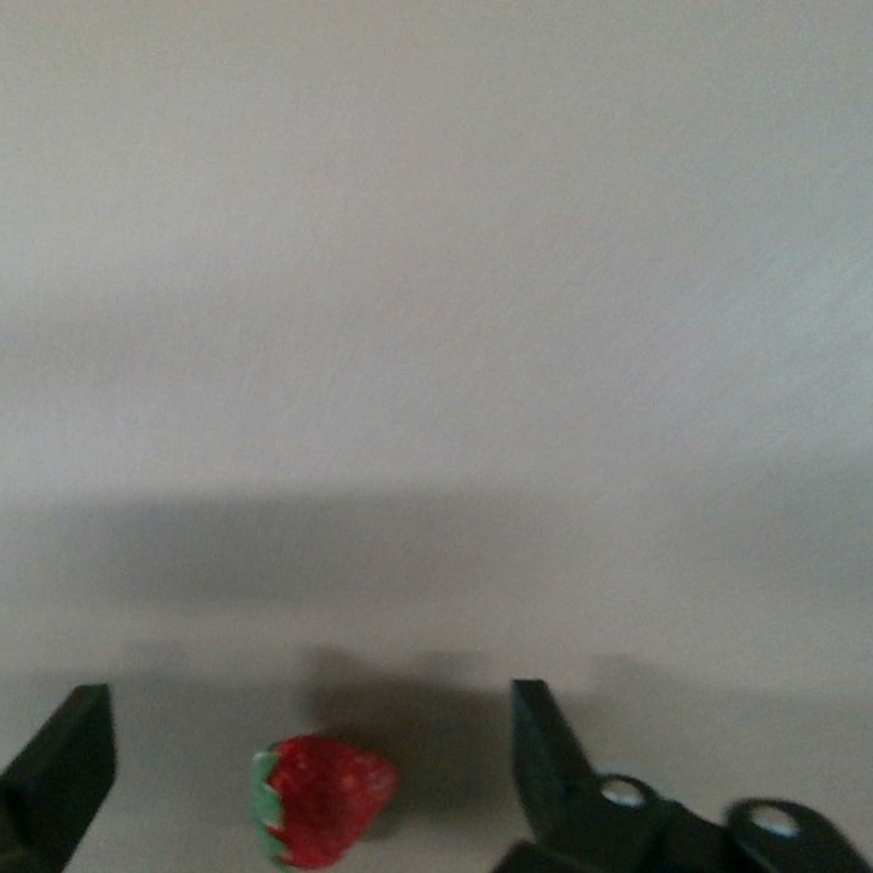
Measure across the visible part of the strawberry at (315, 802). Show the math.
Actual size ≈ 3.4 cm
Edges: (251, 802), (388, 802)
Size in pixels = 388 - 251 = 137 px
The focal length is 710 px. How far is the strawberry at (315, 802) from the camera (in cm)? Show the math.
Distance = focal length × actual size / size in pixels = 710 × 3.4 / 137 = 17.6 cm
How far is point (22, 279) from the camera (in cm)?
22.5
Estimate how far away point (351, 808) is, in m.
0.171
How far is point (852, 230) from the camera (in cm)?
15.5
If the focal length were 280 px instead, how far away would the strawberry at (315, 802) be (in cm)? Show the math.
Distance = focal length × actual size / size in pixels = 280 × 3.4 / 137 = 6.9 cm
